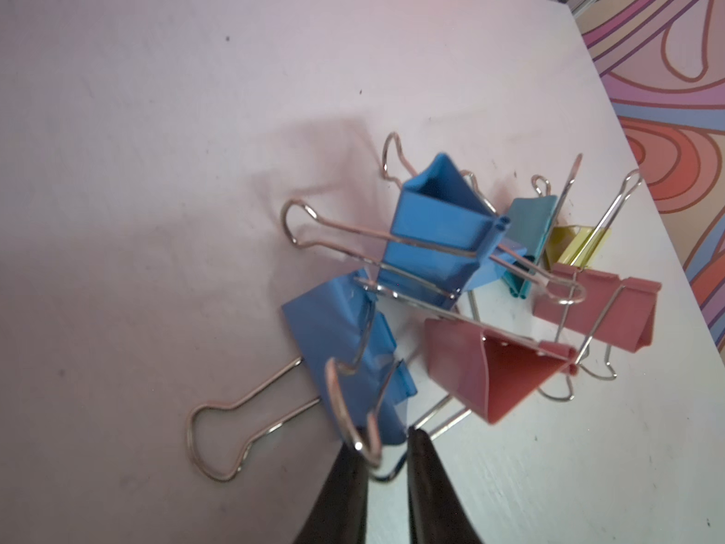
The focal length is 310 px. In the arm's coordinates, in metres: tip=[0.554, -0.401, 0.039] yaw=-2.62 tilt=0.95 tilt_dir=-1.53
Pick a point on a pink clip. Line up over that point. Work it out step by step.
Pink clip: pixel (625, 329)
Where the gripper would land: (354, 438)
Offset right in the picture ≈ 0.122 m
Offset up in the picture ≈ 0.040 m
Picture right, in the arm's axes = (cos(yaw), sin(yaw)) = (cos(-2.62), sin(-2.62)) = (-0.867, -0.498)
Picture up, in the arm's axes = (-sin(yaw), cos(yaw)) = (0.498, -0.867)
Move = offset right × picture right + offset up × picture up = 0.122 × (-0.867, -0.498) + 0.040 × (0.498, -0.867) = (-0.086, -0.095) m
Target = tip + move = (0.554, -0.401) + (-0.086, -0.095) = (0.468, -0.496) m
Distance to move = √((-0.086)² + (-0.095)²) = 0.128 m
Already lined up (within 0.02 m)? 0.128 ≥ 0.02, so no
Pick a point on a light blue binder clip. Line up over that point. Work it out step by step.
Light blue binder clip: pixel (533, 214)
Where the gripper would land: (354, 438)
Offset right in the picture ≈ 0.096 m
Offset up in the picture ≈ 0.102 m
Picture right, in the arm's axes = (cos(yaw), sin(yaw)) = (cos(-2.62), sin(-2.62)) = (-0.867, -0.498)
Picture up, in the arm's axes = (-sin(yaw), cos(yaw)) = (0.498, -0.867)
Move = offset right × picture right + offset up × picture up = 0.096 × (-0.867, -0.498) + 0.102 × (0.498, -0.867) = (-0.032, -0.136) m
Target = tip + move = (0.554, -0.401) + (-0.032, -0.136) = (0.522, -0.537) m
Distance to move = √((-0.032)² + (-0.136)²) = 0.140 m
Already lined up (within 0.02 m)? 0.140 ≥ 0.02, so no
